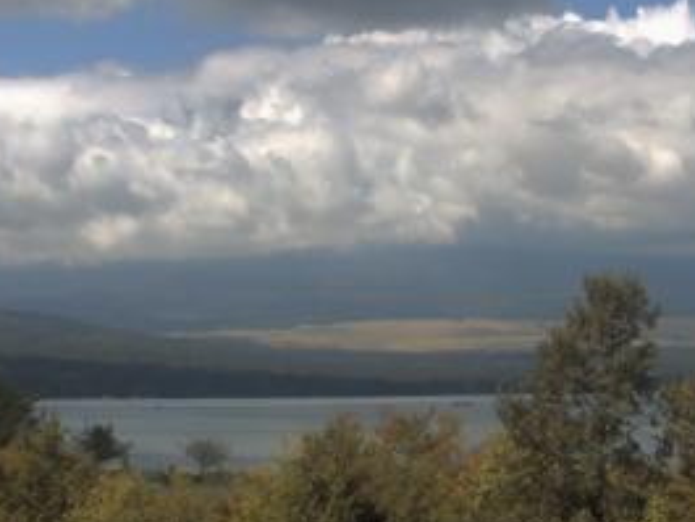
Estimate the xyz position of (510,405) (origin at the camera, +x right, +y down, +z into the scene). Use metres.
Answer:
(4.12, 3.65, 39.12)

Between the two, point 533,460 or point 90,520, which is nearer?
point 90,520

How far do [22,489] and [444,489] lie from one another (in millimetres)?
10366

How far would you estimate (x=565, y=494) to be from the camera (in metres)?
37.2

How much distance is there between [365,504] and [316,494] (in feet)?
3.65

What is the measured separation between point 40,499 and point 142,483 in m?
2.78

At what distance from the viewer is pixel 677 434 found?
38.6 m

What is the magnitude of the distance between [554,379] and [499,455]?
2.37m

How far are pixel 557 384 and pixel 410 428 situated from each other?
9.84 metres

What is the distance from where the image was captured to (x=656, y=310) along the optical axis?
132ft

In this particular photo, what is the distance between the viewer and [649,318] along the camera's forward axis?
1545 inches

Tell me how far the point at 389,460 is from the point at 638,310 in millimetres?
8998

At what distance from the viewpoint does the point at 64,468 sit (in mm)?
41859

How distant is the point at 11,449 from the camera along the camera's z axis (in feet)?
145

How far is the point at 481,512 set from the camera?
35700 mm

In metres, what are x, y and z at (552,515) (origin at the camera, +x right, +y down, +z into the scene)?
(4.83, 6.00, 36.63)

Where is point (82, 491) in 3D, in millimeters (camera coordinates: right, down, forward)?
(-6317, 5487, 36556)

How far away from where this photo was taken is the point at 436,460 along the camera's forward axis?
1727 inches

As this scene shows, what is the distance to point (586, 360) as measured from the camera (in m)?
38.8
